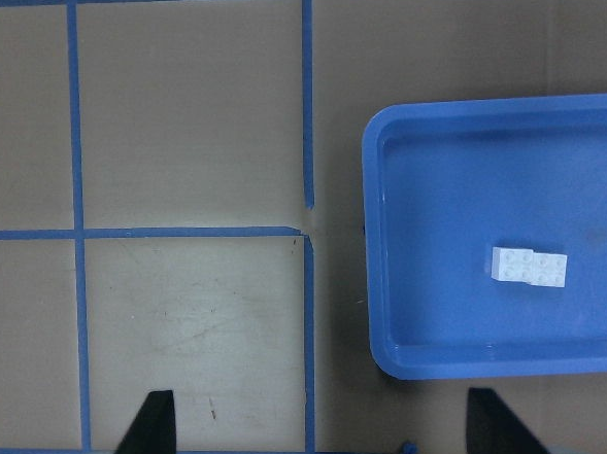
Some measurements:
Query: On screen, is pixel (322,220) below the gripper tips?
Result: no
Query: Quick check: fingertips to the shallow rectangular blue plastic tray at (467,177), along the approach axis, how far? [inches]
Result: ~13.1 inches
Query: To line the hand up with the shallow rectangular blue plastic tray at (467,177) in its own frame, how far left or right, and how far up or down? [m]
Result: right: 0.168 meters; up: 0.067 meters
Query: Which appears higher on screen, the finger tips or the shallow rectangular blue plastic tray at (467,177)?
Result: the shallow rectangular blue plastic tray at (467,177)
